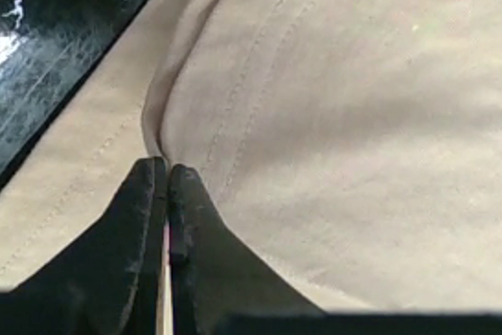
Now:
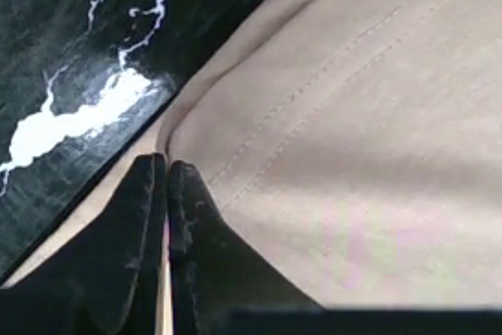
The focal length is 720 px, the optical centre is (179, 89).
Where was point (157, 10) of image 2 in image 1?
[15, 11]
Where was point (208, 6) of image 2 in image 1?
[64, 3]
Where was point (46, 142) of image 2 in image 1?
out of view
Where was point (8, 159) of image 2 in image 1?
out of view
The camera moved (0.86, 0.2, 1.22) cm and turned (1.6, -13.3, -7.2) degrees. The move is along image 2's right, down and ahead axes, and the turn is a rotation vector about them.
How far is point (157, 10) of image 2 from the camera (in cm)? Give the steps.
In image 1: (15, 11)
Lens distortion: small
Without the rotation = (15, 11) rotated by (-1.6, 13.3, 7.2) degrees = (194, 24)
Shift in x = 194 - 157 = 37 px
Pixels from centre = 194 - 179 = 15 px
Depth = (focal length * move right - pixels from centre * move ahead) / shift = (720 * 0.86 - 15 * 1.22) / 37 = (619.2 - 18.3) / 37 = 600.9 / 37 = 16.2 cm
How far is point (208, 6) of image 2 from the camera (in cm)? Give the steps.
In image 1: (64, 3)
Lens distortion: small
Without the rotation = (64, 3) rotated by (-1.6, 13.3, 7.2) degrees = (242, 21)
Shift in x = 242 - 208 = 34 px
Pixels from centre = 242 - 179 = 63 px
Depth = (focal length * move right - pixels from centre * move ahead) / shift = (720 * 0.86 - 63 * 1.22) / 34 = (619.2 - 76.86) / 34 = 542.34 / 34 = 16.0 cm
